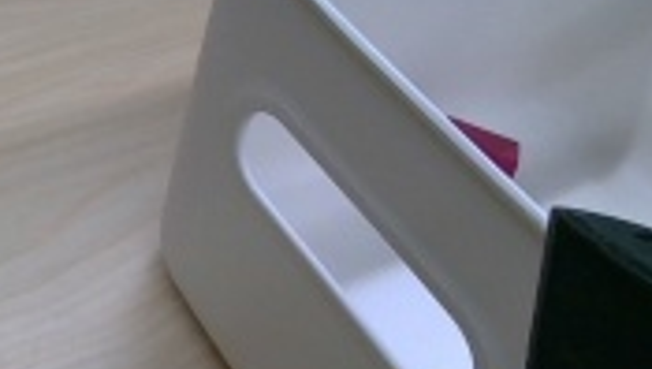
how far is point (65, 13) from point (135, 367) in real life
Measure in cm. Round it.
19 cm or so.
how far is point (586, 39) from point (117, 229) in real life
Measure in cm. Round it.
23 cm or so.
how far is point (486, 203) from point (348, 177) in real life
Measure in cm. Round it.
4 cm or so.
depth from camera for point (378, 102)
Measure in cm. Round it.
About 17 cm.
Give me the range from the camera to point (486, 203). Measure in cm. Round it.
Roughly 16 cm from the viewpoint.
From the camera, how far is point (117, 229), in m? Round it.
0.30 m.
